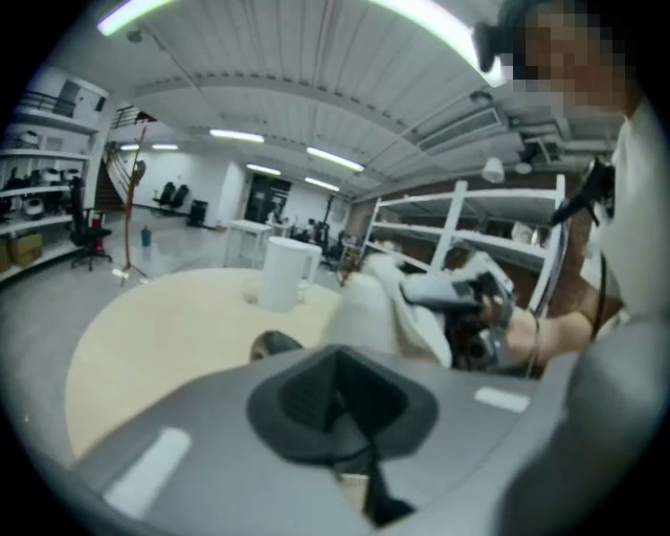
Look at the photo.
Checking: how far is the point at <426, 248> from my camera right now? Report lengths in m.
2.16

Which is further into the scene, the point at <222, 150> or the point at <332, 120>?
point at <222, 150>

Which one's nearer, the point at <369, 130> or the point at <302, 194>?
point at <369, 130>

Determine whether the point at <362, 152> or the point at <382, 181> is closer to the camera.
point at <362, 152>

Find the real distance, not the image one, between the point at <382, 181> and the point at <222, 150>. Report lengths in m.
4.56

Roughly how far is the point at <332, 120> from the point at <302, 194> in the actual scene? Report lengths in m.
3.34

